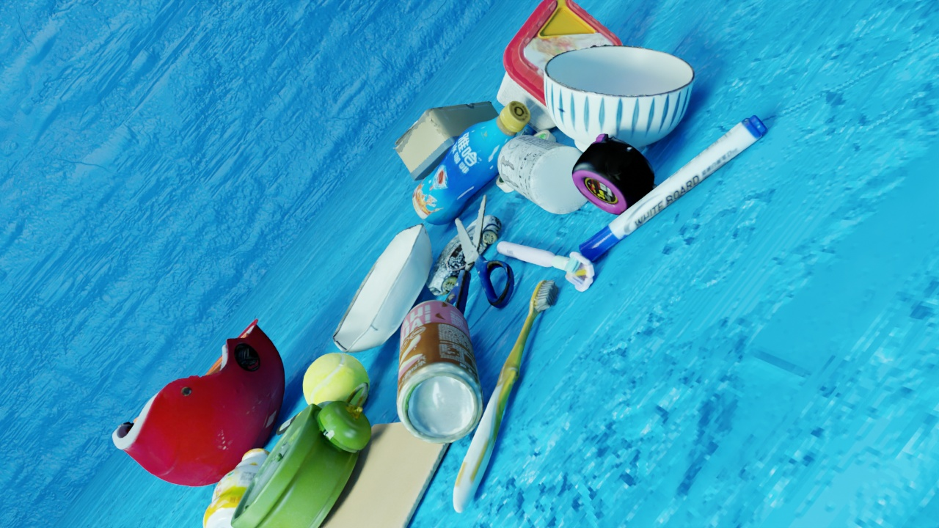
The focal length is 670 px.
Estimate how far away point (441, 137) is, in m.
0.874
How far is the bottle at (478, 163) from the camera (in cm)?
80.7
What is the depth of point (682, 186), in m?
0.449
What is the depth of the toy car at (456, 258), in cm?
70.7
